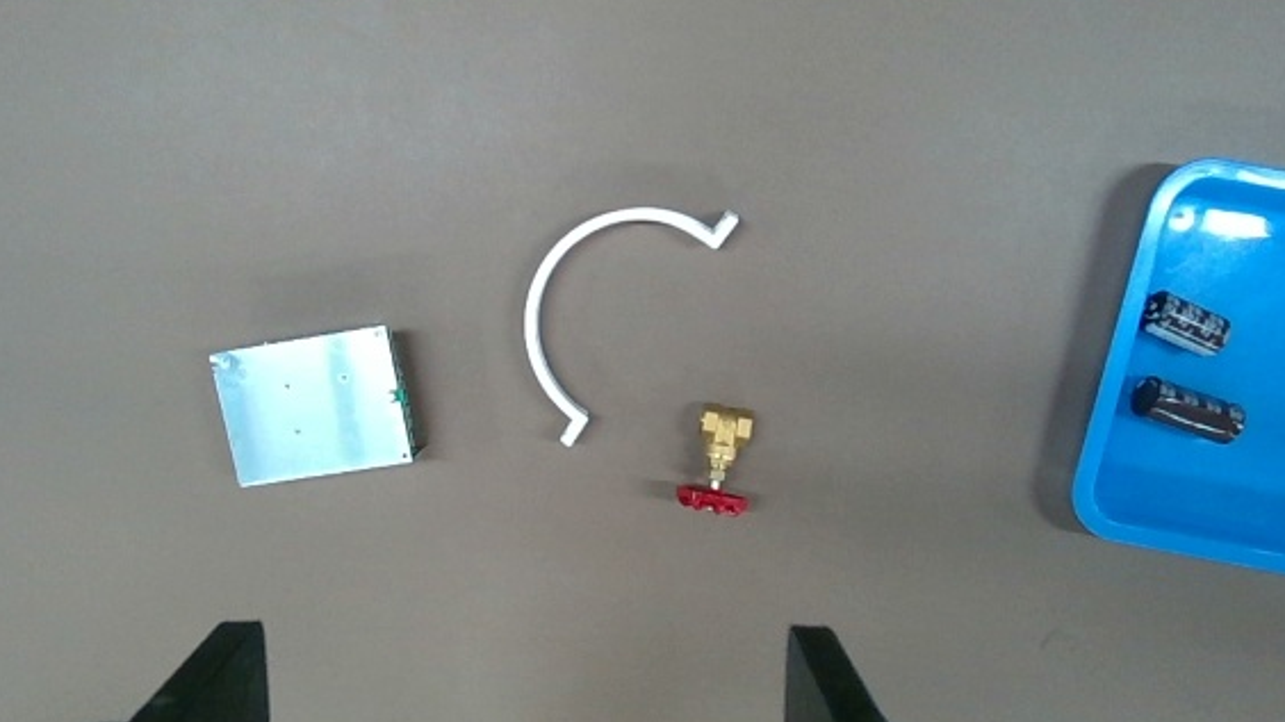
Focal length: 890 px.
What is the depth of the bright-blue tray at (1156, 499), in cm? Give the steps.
Actual span ~ 26.4 cm
Edges: (1185, 165), (1185, 554)
Span in pixels = 554 - 165 = 389 px
Depth = focal length * actual span / span in pixels = 890 * 26.4 / 389 = 60.4 cm
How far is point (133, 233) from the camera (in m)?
0.644
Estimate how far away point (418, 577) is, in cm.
66.9
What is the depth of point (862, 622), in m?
0.654
